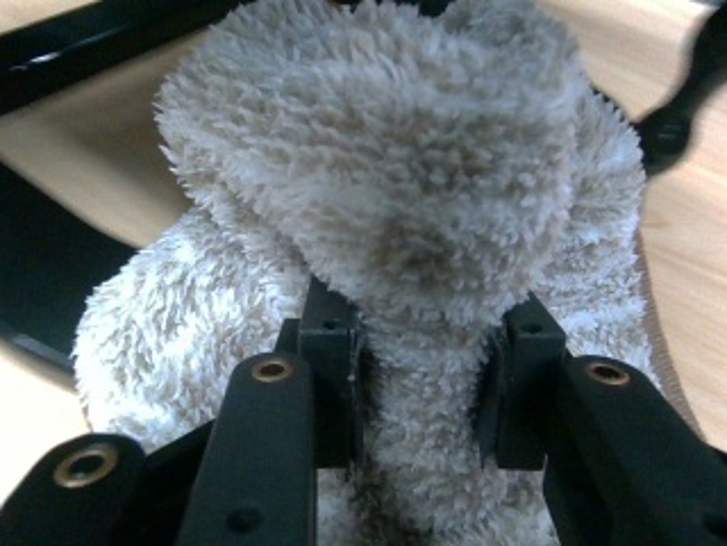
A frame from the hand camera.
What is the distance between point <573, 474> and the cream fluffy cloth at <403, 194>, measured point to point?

2 inches

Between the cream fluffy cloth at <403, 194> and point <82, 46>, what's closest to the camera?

The cream fluffy cloth at <403, 194>

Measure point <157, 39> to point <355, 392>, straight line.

8 inches

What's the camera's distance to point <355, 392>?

3 inches

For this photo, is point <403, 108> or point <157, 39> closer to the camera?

Point <403, 108>

